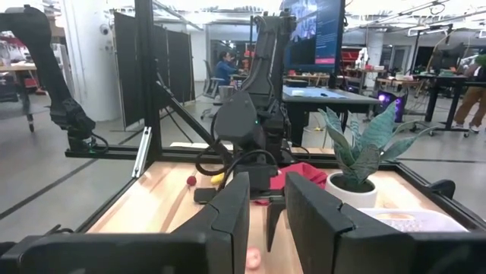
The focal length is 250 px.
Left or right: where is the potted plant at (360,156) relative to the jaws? Right, I think.
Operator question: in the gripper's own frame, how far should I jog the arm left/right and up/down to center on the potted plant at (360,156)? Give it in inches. Move the gripper 7.8 in to the right and 5.1 in down.
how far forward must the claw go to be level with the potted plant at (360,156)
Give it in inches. Looks like 12.1 in.
